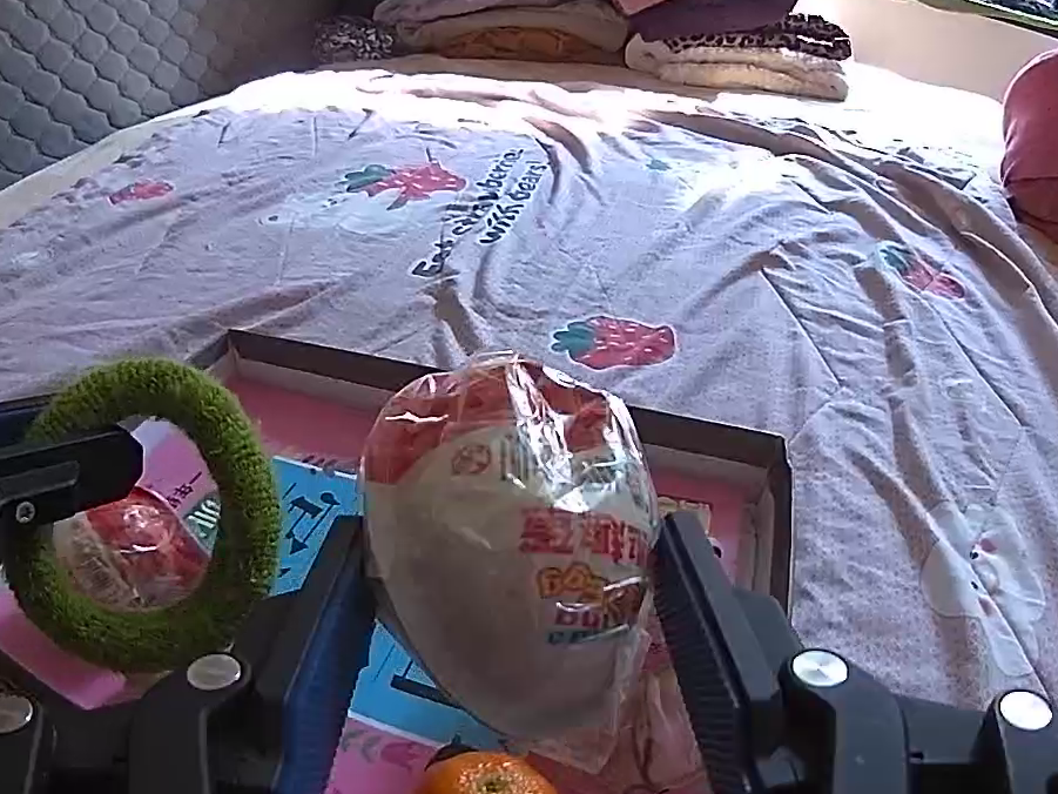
**Estimate depth: the plastic-wrapped bun at pixel (510, 502). No need to be exact. Write numbers in words.**
Ten centimetres

**Hey, how wide's the plastic-wrapped bun at pixel (510, 502)? No need to be exact. Write numbers in words.**
Four centimetres

